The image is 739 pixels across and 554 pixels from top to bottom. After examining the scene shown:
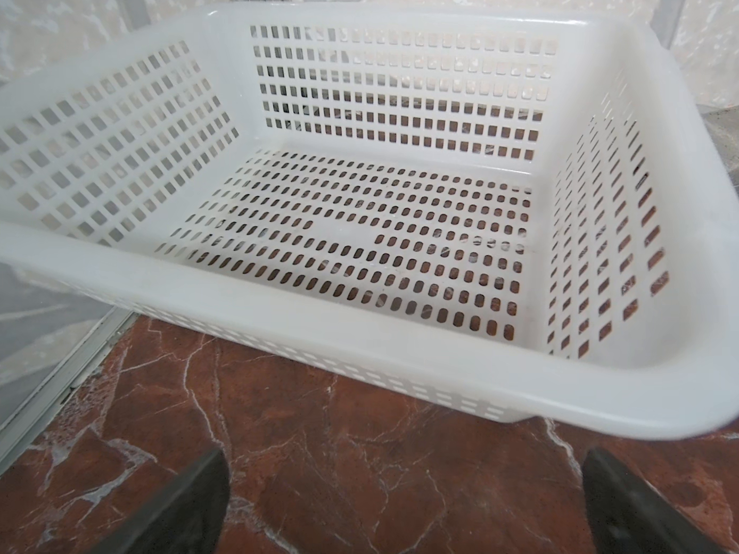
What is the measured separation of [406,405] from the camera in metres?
0.184

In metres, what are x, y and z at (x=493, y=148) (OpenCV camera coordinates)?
(0.102, -0.098, 0.279)

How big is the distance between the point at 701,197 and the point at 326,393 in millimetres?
176

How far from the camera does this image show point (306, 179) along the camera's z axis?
31.2cm

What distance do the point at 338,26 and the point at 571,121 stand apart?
0.189 meters

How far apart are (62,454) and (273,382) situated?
10.1cm

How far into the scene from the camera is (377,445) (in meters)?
0.174

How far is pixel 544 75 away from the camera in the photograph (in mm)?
239

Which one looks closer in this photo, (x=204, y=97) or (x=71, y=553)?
(x=71, y=553)

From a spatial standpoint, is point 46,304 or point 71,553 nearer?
point 71,553

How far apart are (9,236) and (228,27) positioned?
25.6cm

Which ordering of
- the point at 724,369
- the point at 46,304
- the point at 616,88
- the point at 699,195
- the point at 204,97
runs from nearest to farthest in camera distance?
1. the point at 724,369
2. the point at 699,195
3. the point at 616,88
4. the point at 46,304
5. the point at 204,97

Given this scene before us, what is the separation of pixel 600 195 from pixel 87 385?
0.288m

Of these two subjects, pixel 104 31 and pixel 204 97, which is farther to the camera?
pixel 204 97

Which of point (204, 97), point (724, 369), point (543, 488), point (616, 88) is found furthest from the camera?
point (204, 97)

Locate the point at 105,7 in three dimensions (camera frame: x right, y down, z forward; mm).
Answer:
(-185, -180, 269)

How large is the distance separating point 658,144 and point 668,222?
41mm

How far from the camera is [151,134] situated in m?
0.282

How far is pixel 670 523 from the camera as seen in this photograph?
6.3cm

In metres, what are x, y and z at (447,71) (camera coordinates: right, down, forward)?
(0.060, -0.145, 0.261)

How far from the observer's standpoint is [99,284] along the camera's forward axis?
0.380 feet

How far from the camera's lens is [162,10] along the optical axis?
30.7 centimetres

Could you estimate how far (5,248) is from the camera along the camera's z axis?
0.131 metres
